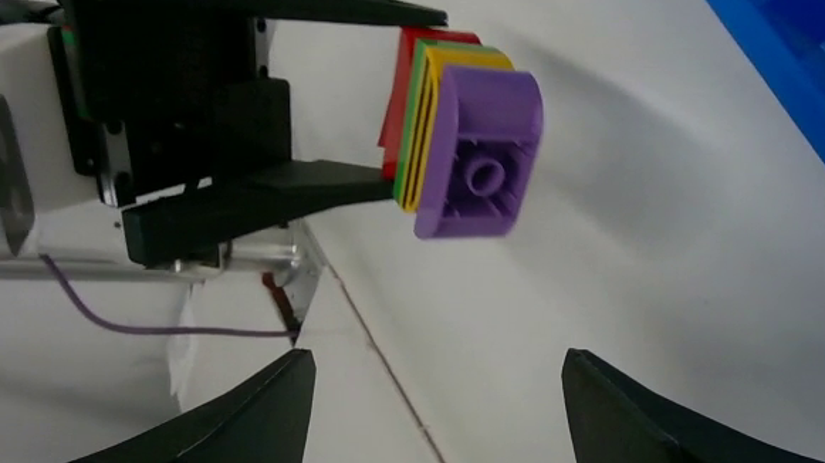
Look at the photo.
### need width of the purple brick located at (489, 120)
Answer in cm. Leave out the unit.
3.6

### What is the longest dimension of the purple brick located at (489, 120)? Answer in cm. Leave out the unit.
5.7

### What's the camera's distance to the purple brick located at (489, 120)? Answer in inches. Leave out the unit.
7.0

